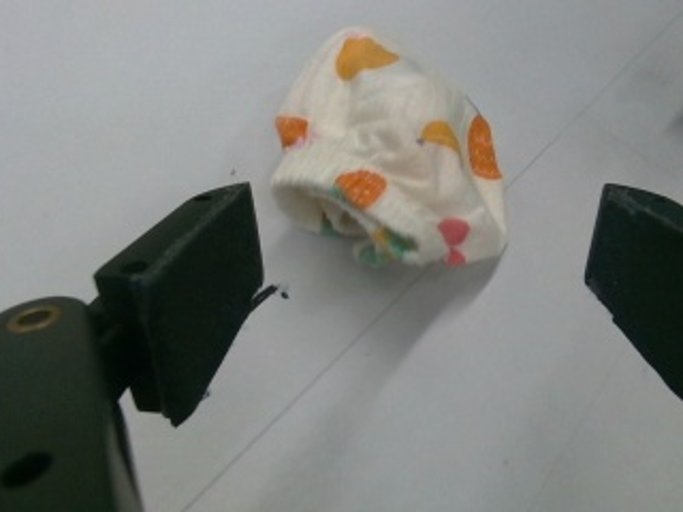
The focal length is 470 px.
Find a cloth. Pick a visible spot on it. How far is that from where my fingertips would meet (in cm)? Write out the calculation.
Where the fingertips would meet: pixel (432, 264), depth ≈ 11.2 cm
Cloth: pixel (391, 150), depth ≈ 17.7 cm
Forward = object depth - fingertip depth = 17.7 - 11.2 = 6.5 cm
Right of the fingertips ≈ -1.0 cm
Down from the fingertips ≈ -4.2 cm
Total distance = sqrt(forward^2 + right^2 + down^2) = sqrt(6.5^2 + (-1.0)^2 + (-4.2)^2) = 7.8 cm
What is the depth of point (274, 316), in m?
0.20
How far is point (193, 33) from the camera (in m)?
0.28
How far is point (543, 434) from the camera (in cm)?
18.7
